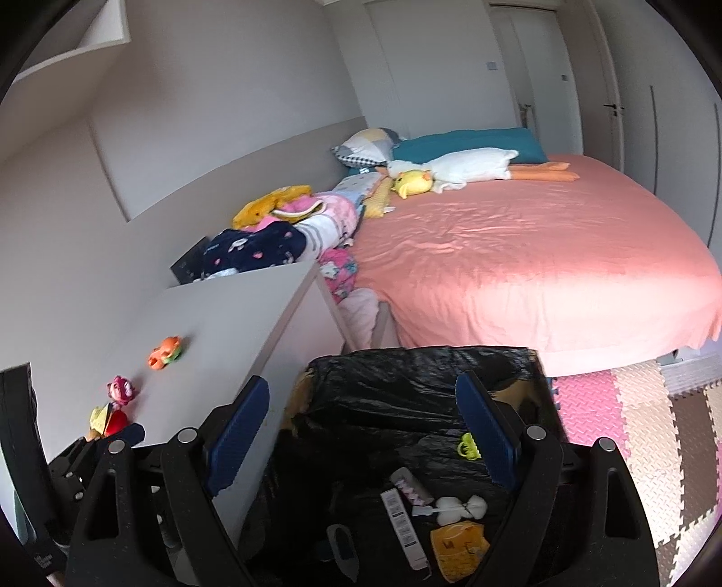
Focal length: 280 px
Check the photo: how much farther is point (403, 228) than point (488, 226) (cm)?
Approx. 14.4 cm.
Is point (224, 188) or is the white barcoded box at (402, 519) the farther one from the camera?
Point (224, 188).
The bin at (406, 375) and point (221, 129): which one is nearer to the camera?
The bin at (406, 375).
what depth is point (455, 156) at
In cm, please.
Approx. 130.7 cm.
